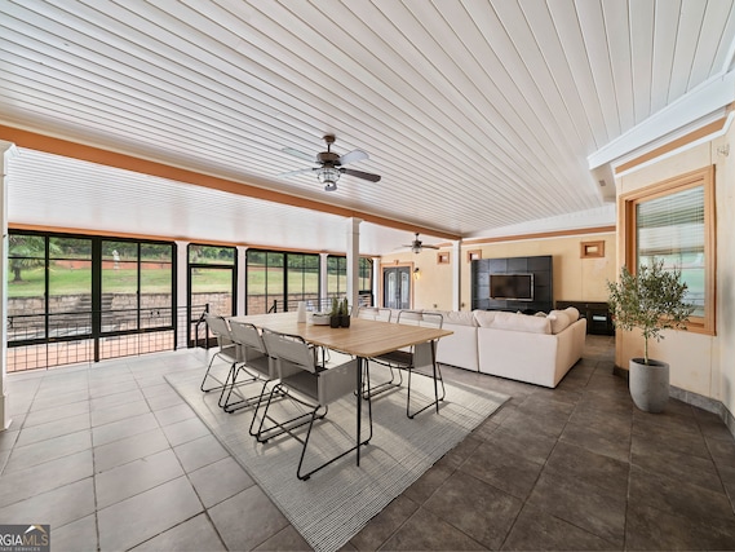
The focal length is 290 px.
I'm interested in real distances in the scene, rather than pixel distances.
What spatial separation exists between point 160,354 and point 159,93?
473 centimetres

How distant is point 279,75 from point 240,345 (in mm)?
2506

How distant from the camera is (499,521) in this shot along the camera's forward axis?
1532mm

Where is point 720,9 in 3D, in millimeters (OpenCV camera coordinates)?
(2069, -1559, 1616)

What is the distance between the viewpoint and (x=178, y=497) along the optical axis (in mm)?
1828

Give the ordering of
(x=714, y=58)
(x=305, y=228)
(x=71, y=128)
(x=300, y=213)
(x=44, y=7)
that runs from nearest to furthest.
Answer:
(x=44, y=7) → (x=714, y=58) → (x=71, y=128) → (x=300, y=213) → (x=305, y=228)

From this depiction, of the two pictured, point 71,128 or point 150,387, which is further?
point 150,387

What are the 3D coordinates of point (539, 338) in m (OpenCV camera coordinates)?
(2.03, 0.72, 3.36)

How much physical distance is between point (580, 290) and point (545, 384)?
4.66m

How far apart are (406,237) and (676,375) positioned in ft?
20.8

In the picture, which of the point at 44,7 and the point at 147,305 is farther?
the point at 147,305

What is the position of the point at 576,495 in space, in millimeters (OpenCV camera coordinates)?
(1245, 1298, 1681)

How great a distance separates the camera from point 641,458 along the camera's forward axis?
6.56 ft

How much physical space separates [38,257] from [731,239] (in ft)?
33.5

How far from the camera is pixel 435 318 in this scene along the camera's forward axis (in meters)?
4.19

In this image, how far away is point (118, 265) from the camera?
6.73 metres

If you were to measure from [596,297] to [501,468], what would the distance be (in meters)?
6.41

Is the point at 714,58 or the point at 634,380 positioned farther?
the point at 634,380

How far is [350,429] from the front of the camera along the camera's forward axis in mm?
2545

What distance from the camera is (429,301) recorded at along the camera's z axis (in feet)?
33.6

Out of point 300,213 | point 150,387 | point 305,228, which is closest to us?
point 150,387

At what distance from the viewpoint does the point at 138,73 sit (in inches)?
79.7

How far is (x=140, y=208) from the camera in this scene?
4.79 m
